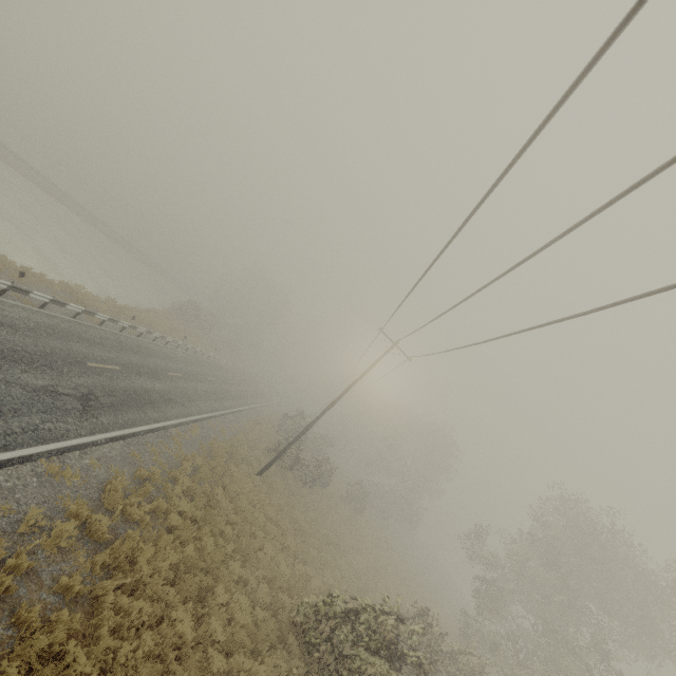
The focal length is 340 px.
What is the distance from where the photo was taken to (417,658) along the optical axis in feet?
33.0

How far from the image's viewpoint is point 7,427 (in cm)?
865

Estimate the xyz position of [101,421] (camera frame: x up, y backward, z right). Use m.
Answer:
(-3.00, -12.06, -8.42)

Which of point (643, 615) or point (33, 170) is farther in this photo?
point (33, 170)

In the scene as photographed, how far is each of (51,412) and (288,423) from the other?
24103 mm

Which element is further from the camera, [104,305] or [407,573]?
[407,573]

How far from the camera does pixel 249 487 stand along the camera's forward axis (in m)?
17.6

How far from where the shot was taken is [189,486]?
1362cm

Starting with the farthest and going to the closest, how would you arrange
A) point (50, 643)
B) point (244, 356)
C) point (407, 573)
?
point (244, 356) > point (407, 573) > point (50, 643)

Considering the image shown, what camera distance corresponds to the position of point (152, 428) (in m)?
14.8

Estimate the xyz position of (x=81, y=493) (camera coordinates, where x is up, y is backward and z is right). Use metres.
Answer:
(-4.21, -9.14, -6.93)

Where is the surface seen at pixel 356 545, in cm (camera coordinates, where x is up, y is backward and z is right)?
(-1551, -2527, 138)

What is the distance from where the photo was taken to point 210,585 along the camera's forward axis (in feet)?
32.5

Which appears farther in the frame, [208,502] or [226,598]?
[208,502]

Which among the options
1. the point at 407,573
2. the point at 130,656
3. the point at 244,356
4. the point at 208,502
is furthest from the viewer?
the point at 244,356

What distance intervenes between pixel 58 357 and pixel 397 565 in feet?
102

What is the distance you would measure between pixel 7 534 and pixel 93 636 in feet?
8.82
